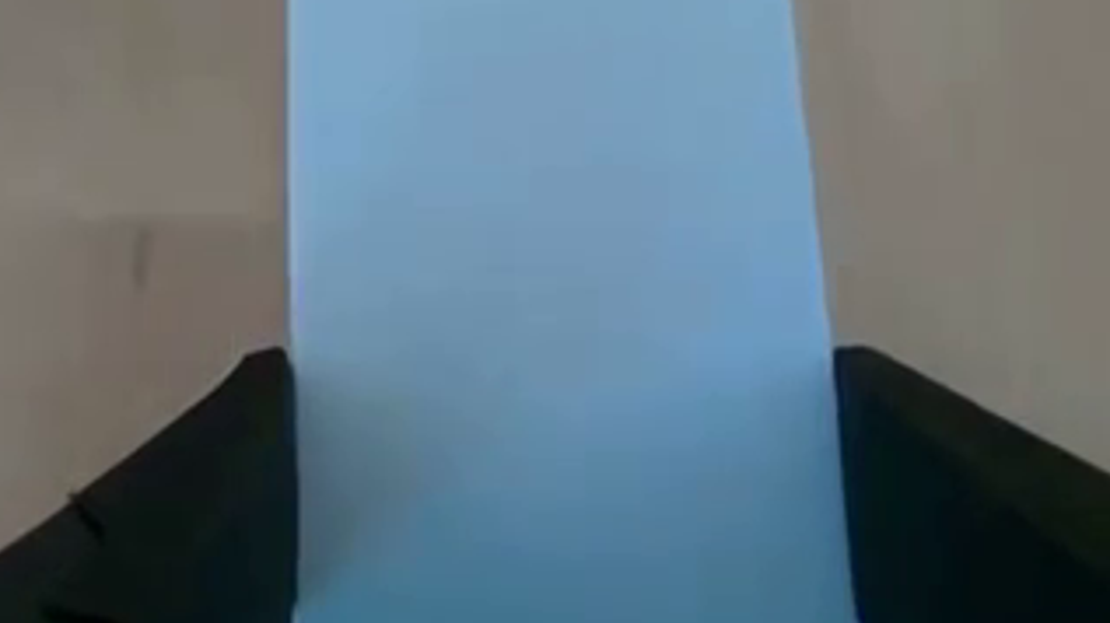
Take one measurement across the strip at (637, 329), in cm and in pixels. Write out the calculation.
True size: about 4.7 cm
Endpoints: (288, 341), (827, 324)
Size in the image = sqrt((827 - 288)^2 + (341 - 324)^2) = 539 px
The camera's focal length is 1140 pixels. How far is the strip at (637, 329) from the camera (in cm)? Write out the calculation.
Depth = focal length * true size / size in the image = 1140 * 4.7 / 539 = 9.9 cm
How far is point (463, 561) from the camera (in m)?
0.095
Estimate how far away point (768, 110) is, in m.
0.103
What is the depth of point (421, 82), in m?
0.104
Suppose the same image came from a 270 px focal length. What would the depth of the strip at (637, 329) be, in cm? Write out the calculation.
Depth = focal length * true size / size in the image = 270 * 4.7 / 539 = 2.4 cm
